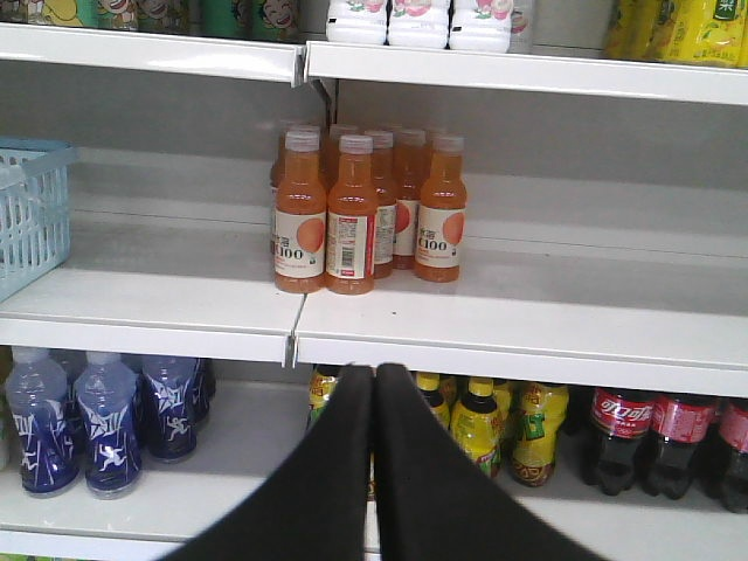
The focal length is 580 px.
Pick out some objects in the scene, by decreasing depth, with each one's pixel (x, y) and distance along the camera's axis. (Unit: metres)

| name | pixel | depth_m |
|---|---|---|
| dark cola bottle | [665, 464] | 0.825 |
| dark cola bottle | [727, 475] | 0.817 |
| blue bottle | [170, 380] | 0.808 |
| dark cola bottle | [620, 418] | 0.798 |
| orange juice bottle | [409, 156] | 0.789 |
| blue bottle | [73, 361] | 0.774 |
| orange juice bottle | [443, 195] | 0.758 |
| orange juice bottle | [382, 181] | 0.735 |
| blue bottle | [105, 392] | 0.733 |
| blue bottle | [36, 389] | 0.727 |
| orange juice bottle | [331, 151] | 0.715 |
| yellow package | [644, 21] | 0.702 |
| orange juice bottle | [353, 200] | 0.694 |
| orange juice bottle | [300, 203] | 0.688 |
| light blue plastic basket | [34, 194] | 0.670 |
| yellow package | [707, 32] | 0.585 |

